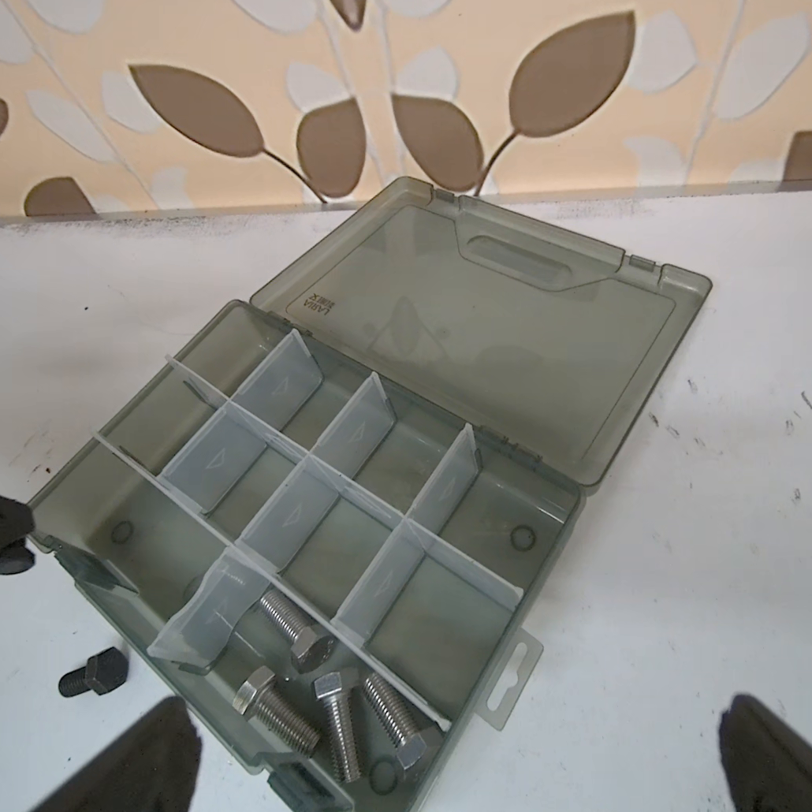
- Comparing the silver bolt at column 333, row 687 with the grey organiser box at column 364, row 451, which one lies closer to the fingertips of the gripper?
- The silver bolt.
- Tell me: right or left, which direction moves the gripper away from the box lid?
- Left.
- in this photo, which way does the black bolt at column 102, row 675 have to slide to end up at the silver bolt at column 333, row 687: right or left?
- Right.
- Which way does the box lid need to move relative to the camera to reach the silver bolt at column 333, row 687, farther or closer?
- Closer.
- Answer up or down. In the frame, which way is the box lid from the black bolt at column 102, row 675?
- Up.
